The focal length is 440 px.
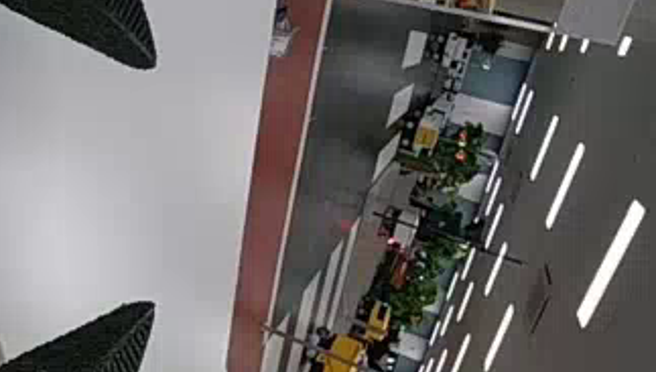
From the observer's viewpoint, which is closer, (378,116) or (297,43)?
(297,43)

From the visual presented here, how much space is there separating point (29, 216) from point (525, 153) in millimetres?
9330

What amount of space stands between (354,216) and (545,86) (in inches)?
205.55

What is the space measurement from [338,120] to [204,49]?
3.725 m

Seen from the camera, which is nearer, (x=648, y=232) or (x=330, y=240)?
(x=648, y=232)

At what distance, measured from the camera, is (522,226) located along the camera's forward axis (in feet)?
24.686

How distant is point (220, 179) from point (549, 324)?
535.9cm

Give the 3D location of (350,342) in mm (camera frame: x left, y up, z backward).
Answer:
(-289, -2014, -5654)

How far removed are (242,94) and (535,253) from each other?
6.704 m

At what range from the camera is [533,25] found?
1.364m

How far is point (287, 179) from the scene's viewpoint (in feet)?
11.224

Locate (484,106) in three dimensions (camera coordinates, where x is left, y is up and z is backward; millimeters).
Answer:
(-3178, 1611, -8878)

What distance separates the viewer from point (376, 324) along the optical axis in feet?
27.768

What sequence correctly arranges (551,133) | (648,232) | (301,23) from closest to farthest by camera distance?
(301,23), (648,232), (551,133)

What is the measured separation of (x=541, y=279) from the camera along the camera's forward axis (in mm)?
5705

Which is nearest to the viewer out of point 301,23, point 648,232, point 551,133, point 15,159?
point 15,159

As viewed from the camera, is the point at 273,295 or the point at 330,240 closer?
the point at 273,295

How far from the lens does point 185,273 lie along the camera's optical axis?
1.780ft

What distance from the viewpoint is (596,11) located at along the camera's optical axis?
54.41 inches

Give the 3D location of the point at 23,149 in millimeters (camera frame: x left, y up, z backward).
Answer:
(198, 24, -286)

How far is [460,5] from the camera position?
4.535ft

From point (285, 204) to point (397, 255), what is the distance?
19.836 ft

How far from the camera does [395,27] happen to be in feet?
16.761
